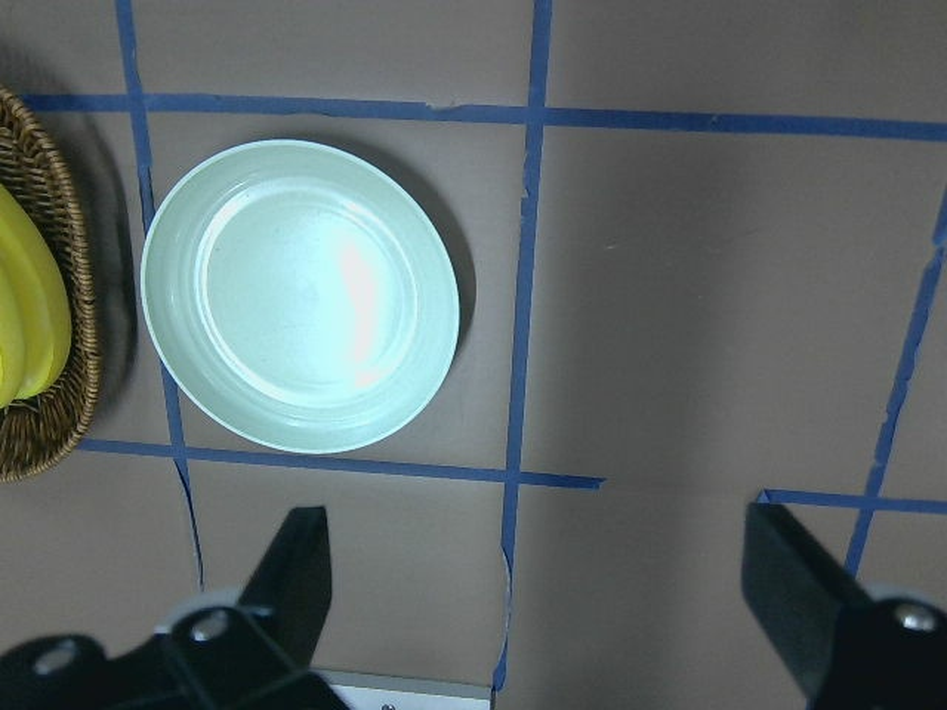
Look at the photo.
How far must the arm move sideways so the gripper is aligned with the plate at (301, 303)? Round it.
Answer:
Left 0.14 metres.
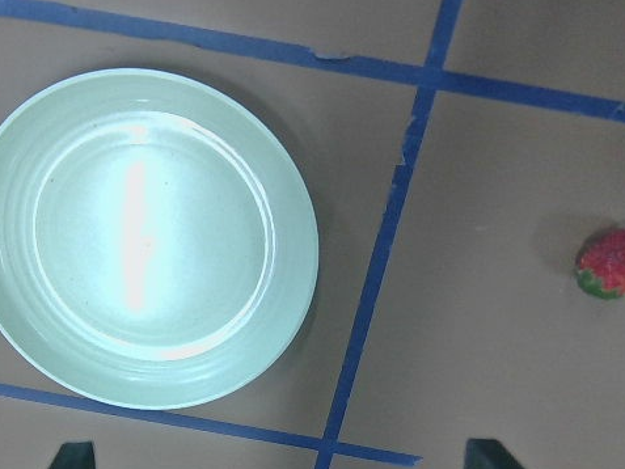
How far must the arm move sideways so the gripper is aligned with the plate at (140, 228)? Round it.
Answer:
Left 0.07 metres.
